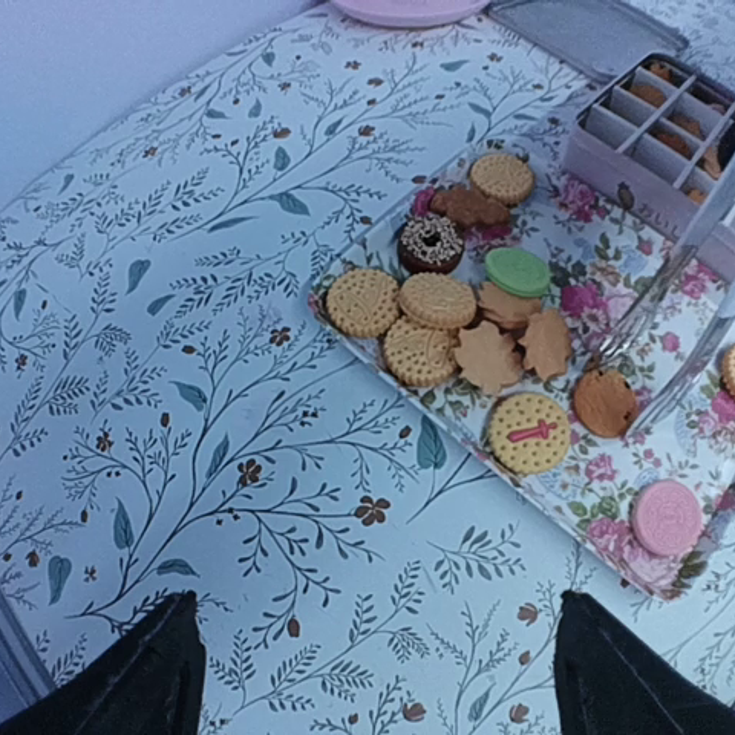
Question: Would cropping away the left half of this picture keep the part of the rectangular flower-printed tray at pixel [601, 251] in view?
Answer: yes

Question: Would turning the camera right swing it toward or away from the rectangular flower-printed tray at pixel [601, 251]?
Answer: toward

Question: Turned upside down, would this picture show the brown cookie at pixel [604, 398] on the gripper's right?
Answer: no

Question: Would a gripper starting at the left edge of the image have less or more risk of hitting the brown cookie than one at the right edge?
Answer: less

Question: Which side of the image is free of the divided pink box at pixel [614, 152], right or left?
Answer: left

